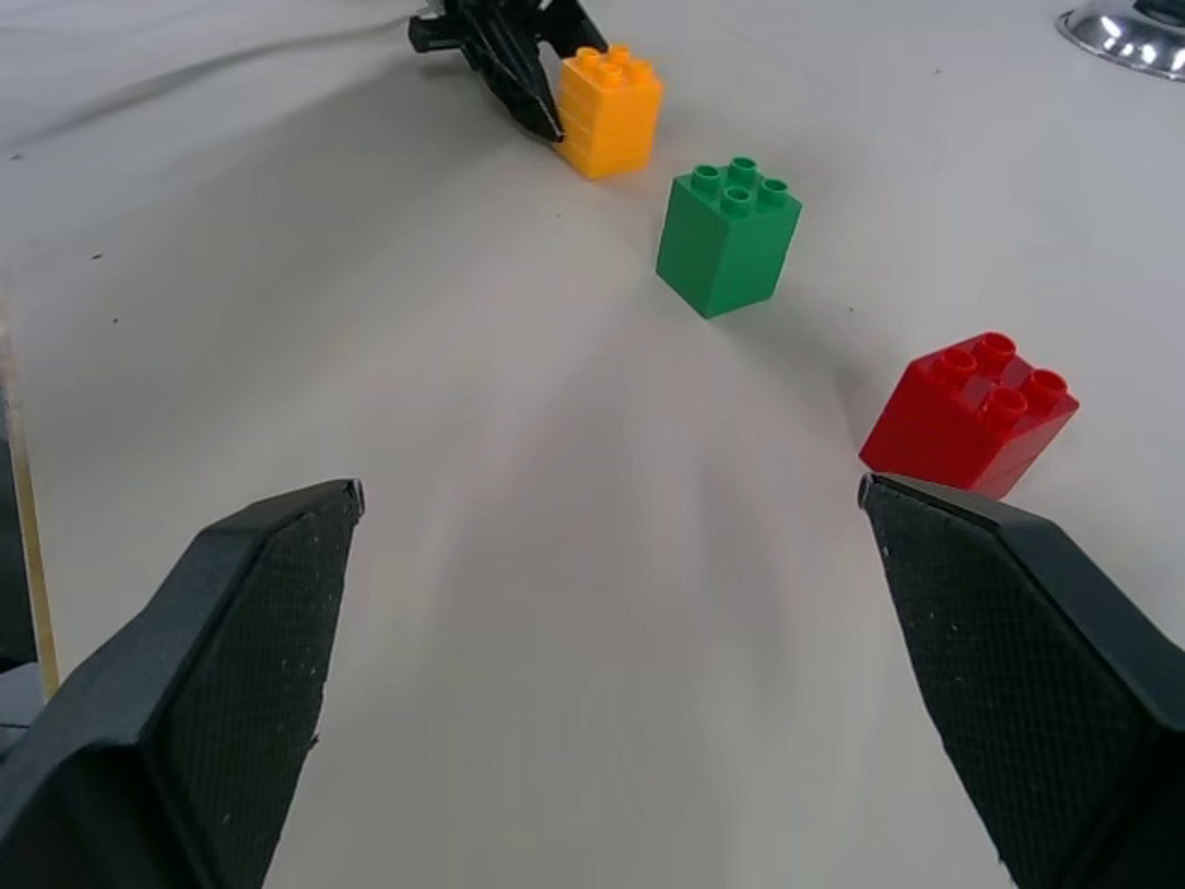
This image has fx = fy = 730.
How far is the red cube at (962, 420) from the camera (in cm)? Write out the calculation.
Actual size ≈ 4.2 cm
Edges: (900, 376), (1028, 467)
Size in the image = √((1028 − 900)² + (467 − 376)²) = 157 px
Depth = focal length × actual size / size in the image = 730 × 4.2 / 157 = 19.5 cm
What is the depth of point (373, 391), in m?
0.221
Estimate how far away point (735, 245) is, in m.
0.236
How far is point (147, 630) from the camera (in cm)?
6.2
